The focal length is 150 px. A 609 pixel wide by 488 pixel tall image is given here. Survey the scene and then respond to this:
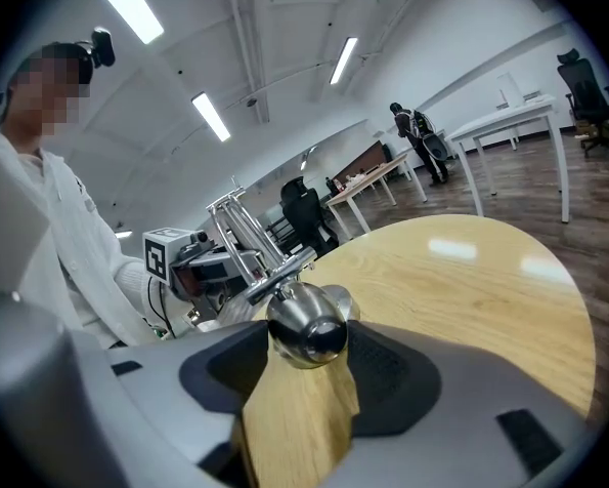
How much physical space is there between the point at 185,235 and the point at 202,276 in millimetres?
79

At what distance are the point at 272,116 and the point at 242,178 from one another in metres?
1.99

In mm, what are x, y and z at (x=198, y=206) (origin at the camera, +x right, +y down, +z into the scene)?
(-2954, -1048, 3736)

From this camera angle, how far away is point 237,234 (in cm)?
19.3

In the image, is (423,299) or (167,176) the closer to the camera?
(423,299)

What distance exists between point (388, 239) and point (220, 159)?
466.0cm

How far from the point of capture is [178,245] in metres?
0.19

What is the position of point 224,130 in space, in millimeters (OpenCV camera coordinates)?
(-1417, -2024, 2215)

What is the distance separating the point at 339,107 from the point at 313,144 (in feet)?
5.16

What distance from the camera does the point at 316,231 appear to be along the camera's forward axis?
59.42 inches

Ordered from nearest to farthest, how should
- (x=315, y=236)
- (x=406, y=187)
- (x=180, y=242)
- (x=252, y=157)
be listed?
(x=180, y=242) → (x=315, y=236) → (x=406, y=187) → (x=252, y=157)

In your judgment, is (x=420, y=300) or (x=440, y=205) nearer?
(x=420, y=300)

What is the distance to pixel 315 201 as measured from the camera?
1.55 metres

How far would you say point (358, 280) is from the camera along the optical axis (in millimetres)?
302

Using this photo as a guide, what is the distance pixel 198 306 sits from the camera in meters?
0.20

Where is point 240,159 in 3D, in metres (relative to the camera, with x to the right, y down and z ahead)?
(-1.730, -2.281, 3.688)

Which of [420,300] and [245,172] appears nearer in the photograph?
[420,300]

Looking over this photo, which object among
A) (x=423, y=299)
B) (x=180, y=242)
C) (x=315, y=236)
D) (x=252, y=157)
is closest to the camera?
(x=423, y=299)

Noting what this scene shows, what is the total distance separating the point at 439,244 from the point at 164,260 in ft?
1.42

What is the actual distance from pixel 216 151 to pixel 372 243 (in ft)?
15.56

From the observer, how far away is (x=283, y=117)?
3606 mm

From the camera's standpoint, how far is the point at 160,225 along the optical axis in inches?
141.42

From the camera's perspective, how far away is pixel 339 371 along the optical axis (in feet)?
0.51
